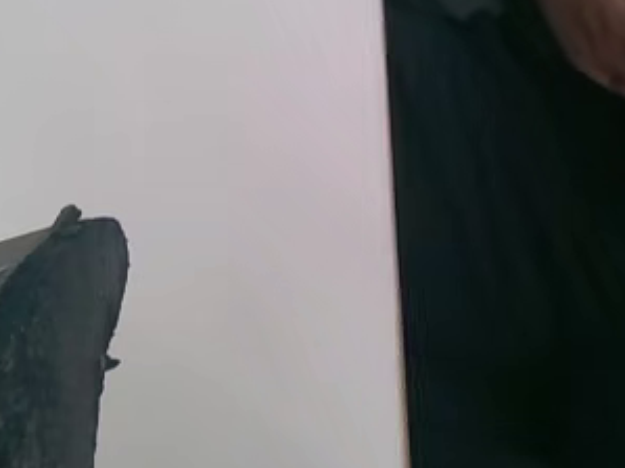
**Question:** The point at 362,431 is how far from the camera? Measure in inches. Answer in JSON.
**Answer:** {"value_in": 5.9}

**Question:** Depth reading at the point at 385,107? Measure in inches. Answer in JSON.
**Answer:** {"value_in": 7.8}

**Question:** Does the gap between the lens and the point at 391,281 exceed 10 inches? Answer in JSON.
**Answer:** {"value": false}

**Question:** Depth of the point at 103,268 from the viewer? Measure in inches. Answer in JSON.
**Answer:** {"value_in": 3.9}

